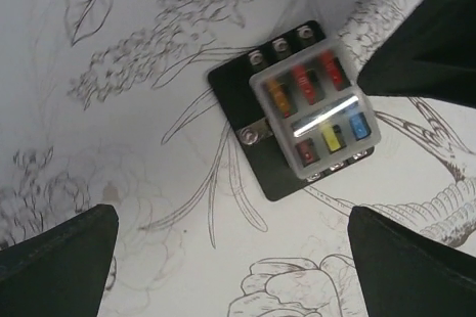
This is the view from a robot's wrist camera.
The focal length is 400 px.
Question: Which direction, left or right, aligns the end effector with the yellow fuse @ <330, 135>?
Answer: right

Question: Which direction, left or right, aligns the end effector with the small blue fuse @ <359, 123>?
Answer: right

Question: How far forward must the end effector still travel before its fingertips draw even with the small blue fuse @ <359, 123> in inches? Roughly is fine. Just the number.
Answer: 3

Question: how far away is the yellow fuse @ <330, 135> from the camera in this shot
In inches, please. Roughly is fine. Just the number.
Answer: 8

